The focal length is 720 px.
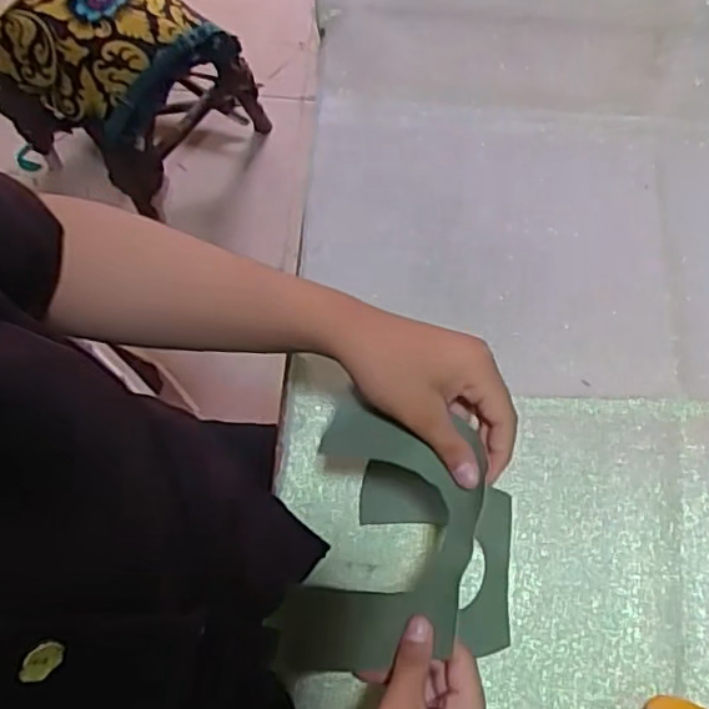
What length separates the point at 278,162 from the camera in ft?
5.37

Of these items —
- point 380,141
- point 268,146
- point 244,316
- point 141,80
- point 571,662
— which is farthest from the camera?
point 268,146

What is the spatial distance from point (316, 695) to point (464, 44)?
0.59 m

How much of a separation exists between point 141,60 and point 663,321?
3.109 ft

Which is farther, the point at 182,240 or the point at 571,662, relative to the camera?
the point at 571,662

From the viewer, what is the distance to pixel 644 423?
0.56 metres

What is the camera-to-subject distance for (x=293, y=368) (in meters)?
0.61

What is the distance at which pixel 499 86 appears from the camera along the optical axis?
2.254 feet

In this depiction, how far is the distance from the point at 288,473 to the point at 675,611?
1.056 feet

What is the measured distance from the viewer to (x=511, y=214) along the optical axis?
65.1cm

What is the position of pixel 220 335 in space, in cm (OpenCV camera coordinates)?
(-7.6, -1.1, 43.6)

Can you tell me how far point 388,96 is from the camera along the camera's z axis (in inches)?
27.21

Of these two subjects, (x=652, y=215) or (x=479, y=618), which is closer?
(x=479, y=618)

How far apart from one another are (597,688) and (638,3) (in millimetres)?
625

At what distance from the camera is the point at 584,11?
683 mm

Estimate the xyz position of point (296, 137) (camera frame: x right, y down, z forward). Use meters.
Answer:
(-0.118, -0.465, 1.609)

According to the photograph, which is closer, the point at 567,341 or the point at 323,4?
the point at 567,341

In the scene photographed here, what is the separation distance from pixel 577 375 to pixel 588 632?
0.678ft

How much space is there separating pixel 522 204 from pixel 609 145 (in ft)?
0.34

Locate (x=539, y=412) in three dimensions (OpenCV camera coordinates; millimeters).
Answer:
(154, 48, 578)

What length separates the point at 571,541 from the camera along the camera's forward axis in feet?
1.78

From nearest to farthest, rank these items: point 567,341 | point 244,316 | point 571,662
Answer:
point 244,316, point 571,662, point 567,341

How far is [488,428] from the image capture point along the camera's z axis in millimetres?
399
